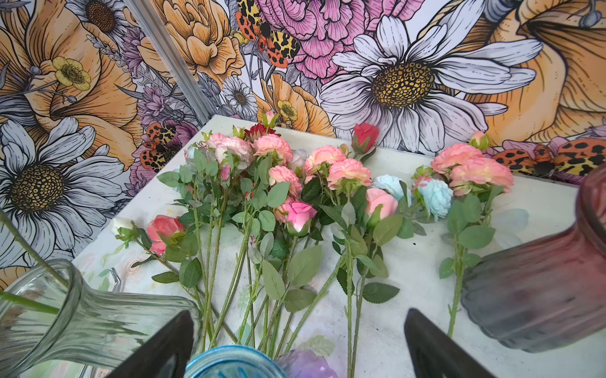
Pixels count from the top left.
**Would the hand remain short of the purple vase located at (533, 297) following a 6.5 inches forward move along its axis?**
no

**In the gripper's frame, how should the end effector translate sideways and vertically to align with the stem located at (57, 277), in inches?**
left: 9.6, then down: 2.9

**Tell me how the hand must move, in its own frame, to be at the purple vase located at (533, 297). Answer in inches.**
right: 8.6, then down: 3.0, then forward: 3.0

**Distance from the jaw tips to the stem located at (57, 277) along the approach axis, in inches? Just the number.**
3.6

